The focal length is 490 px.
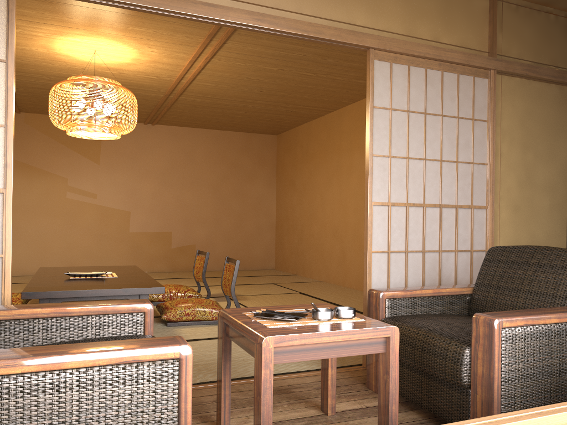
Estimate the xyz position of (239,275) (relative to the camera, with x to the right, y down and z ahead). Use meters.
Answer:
(-0.71, 0.87, 7.97)

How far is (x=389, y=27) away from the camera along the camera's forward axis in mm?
3089

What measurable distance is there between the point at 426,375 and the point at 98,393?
145 centimetres

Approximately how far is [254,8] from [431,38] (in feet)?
4.03

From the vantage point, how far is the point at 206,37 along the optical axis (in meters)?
4.29

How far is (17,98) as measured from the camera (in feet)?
21.7

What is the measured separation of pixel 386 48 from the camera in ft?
9.80

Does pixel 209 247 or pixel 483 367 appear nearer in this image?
pixel 483 367

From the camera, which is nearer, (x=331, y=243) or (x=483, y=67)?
(x=483, y=67)

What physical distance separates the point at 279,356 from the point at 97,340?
0.75 m

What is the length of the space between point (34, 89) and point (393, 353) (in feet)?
19.8

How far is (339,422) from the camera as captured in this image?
215 cm

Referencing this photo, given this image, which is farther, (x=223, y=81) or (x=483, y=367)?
(x=223, y=81)

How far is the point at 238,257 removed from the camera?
8.86m

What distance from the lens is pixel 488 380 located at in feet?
6.06

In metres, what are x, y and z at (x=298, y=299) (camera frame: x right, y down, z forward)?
(0.17, 0.88, 5.63)

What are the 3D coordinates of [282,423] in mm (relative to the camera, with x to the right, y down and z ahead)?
(-4, 875, 2139)

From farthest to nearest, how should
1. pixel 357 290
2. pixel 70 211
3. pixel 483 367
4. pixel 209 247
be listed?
1. pixel 209 247
2. pixel 70 211
3. pixel 357 290
4. pixel 483 367

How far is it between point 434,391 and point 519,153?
2.14m

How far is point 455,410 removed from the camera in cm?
201

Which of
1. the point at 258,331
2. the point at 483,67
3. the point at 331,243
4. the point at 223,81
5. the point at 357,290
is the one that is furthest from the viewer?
the point at 331,243

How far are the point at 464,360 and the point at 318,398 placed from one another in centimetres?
82

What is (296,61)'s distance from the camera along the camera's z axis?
16.2 ft
